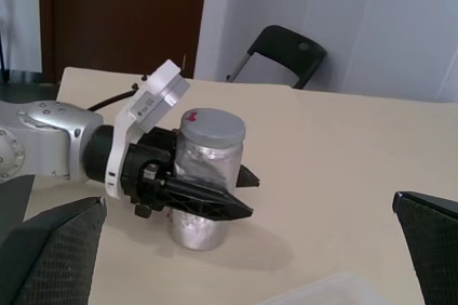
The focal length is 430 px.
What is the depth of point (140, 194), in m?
0.336
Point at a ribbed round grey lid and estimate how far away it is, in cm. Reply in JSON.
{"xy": [207, 128], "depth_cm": 31.8}
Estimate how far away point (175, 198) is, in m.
0.330
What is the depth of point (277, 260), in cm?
36.1
